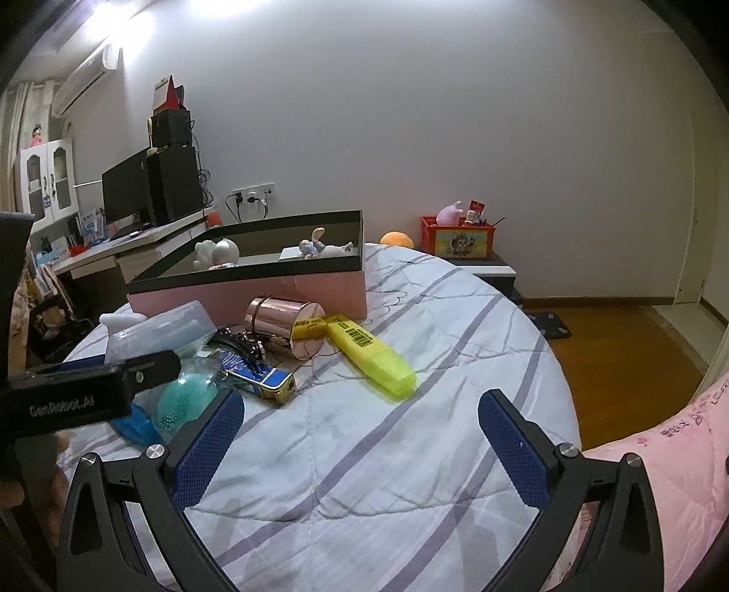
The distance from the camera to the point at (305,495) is 111 mm.
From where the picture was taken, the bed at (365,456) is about 130 mm away.
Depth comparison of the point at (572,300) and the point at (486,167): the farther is the point at (572,300).
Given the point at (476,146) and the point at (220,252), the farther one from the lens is the point at (476,146).
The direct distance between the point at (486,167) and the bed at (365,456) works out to 1443 mm.
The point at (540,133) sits 1019 mm from the camera.
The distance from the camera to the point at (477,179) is 1193 mm.
